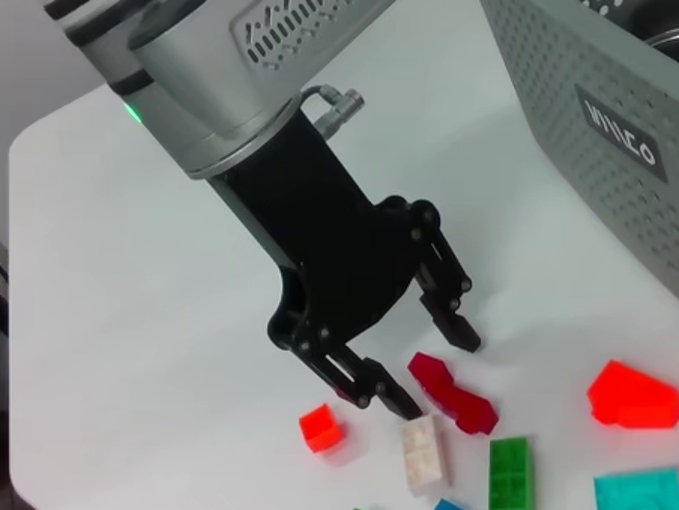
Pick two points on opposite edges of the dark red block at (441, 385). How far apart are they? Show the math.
Real size ≈ 5.1 cm
Edges: (410, 359), (492, 430)
Apparent size = √((492 - 410)² + (430 - 359)²) = 108 px
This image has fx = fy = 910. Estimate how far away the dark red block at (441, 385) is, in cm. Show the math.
Distance = focal length · real size / apparent size = 910 · 5.1 / 108 = 43.0 cm
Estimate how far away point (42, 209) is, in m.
0.68
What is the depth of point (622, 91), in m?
0.32
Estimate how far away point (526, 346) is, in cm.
41.6
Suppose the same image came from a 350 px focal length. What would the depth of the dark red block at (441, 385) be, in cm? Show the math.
Distance = focal length · real size / apparent size = 350 · 5.1 / 108 = 16.5 cm
